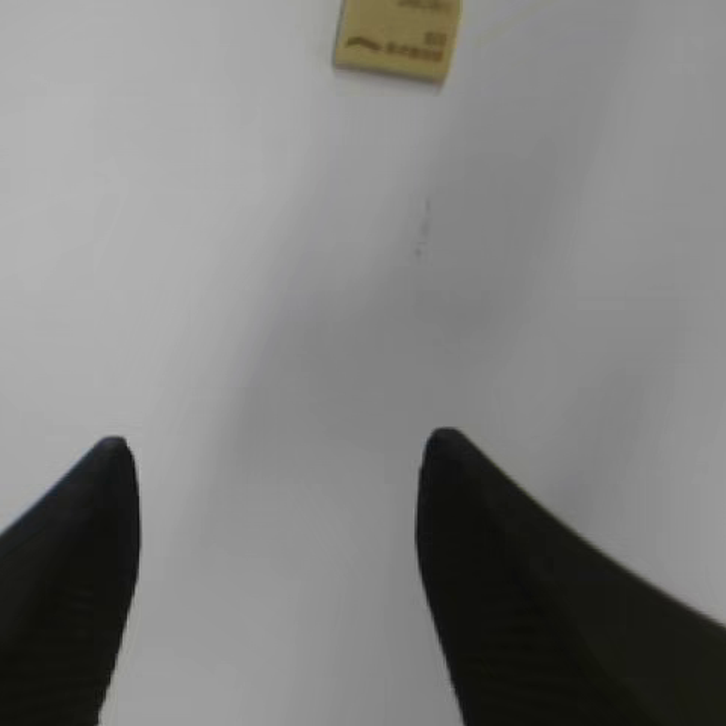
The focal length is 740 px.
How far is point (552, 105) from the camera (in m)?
0.223
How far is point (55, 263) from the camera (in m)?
0.222
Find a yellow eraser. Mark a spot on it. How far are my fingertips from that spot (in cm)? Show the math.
Where the fingertips would meet: pixel (283, 490), depth ≈ 12.1 cm
Yellow eraser: pixel (389, 37), depth ≈ 20.9 cm
Ahead = object depth - fingertip depth = 20.9 - 12.1 = 8.8 cm
Right of the fingertips ≈ 2.9 cm
Down from the fingertips ≈ -10.9 cm
Distance = √(ahead² + right² + down²) = √(8.8² + 2.9² + (-10.9)²) = 14.3 cm
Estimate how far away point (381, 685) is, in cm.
26.3
